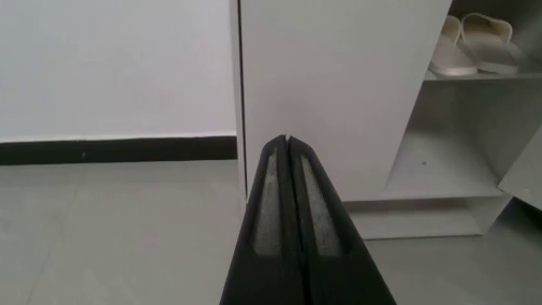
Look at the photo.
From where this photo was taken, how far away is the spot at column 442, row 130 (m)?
0.841
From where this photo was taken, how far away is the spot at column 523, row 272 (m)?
0.759
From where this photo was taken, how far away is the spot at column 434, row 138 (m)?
0.821
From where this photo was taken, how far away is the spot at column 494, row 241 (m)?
0.809
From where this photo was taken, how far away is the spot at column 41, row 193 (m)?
0.863
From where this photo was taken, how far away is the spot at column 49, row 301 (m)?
0.675
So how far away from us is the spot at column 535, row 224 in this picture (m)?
0.851
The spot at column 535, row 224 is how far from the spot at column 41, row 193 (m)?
1.209
